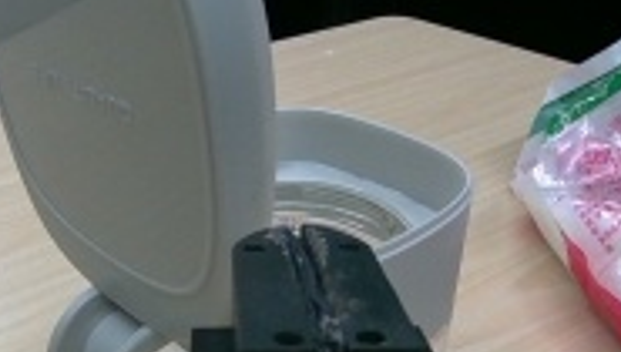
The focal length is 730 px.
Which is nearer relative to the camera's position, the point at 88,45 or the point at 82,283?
the point at 88,45

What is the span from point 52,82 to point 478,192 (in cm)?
30.2

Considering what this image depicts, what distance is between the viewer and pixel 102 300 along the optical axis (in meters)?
0.158

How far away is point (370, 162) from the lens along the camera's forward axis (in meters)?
0.211

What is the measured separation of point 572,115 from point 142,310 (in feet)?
0.983

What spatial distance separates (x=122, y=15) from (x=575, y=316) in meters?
0.254

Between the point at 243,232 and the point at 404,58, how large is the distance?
521mm

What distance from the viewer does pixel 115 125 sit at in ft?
0.421

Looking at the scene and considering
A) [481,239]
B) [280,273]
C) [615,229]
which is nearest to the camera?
[280,273]

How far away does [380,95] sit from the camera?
1.741 feet

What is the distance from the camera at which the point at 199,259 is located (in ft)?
0.361

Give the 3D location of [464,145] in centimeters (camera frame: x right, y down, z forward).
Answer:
(9.3, -1.8, 46.0)

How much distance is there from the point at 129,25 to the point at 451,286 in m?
0.109

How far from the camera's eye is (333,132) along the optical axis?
0.704ft

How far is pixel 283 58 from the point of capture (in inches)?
23.70

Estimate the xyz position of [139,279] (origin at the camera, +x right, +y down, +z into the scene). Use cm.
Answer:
(-3.5, 2.1, 14.3)

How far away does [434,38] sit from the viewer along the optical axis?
2.174 ft

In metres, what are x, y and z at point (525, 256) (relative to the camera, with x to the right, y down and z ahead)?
(0.099, 0.038, 0.349)

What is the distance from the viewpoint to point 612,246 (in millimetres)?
287

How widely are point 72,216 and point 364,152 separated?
9.0cm

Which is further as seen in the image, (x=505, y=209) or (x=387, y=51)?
(x=387, y=51)

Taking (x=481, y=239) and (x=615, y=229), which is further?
(x=481, y=239)

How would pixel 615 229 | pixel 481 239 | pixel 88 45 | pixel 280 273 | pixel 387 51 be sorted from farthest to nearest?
pixel 387 51 > pixel 481 239 > pixel 615 229 > pixel 88 45 > pixel 280 273
